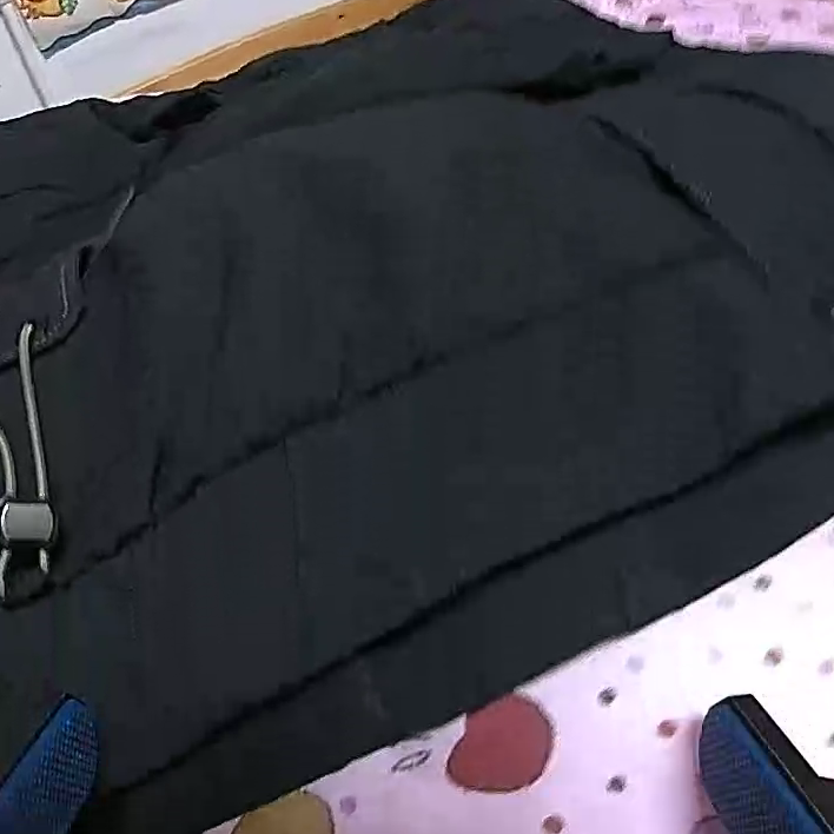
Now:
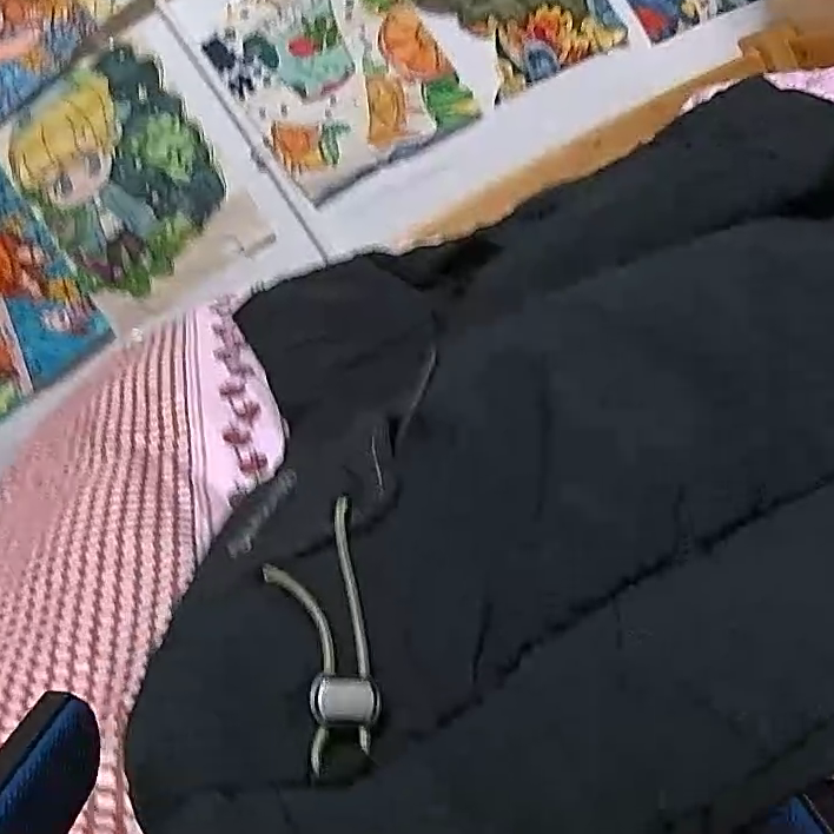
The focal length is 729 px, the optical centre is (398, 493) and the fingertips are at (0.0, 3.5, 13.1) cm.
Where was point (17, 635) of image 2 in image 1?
out of view
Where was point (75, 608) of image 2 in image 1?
out of view
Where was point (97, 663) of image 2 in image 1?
out of view
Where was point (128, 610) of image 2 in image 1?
out of view
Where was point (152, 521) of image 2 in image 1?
out of view
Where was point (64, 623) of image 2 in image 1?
out of view
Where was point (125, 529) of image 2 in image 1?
out of view
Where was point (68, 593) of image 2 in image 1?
out of view
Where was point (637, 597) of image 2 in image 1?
[304, 440]
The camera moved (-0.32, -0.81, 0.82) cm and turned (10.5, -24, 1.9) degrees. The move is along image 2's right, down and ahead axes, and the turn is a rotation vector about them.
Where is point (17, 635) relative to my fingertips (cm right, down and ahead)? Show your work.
In image 1: out of view, so can't triangulate
Depth ~ 30.4 cm
Right of the camera ~ -17.9 cm
Down from the camera ~ 6.7 cm
From the fingertips = (right, down, depth) - fingertips = (-17.9, 6.7, 30.4) - (0.0, 3.5, 13.1) = (-17.9, 3.2, 17.3) cm
Is that point where the fingertips would close? no
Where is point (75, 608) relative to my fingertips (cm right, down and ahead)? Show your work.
In image 1: out of view, so can't triangulate
Depth ~ 30.7 cm
Right of the camera ~ -14.7 cm
Down from the camera ~ 5.3 cm
From the fingertips = (right, down, depth) - fingertips = (-14.7, 5.3, 30.7) - (0.0, 3.5, 13.1) = (-14.7, 1.8, 17.6) cm
Is that point where the fingertips would close? no
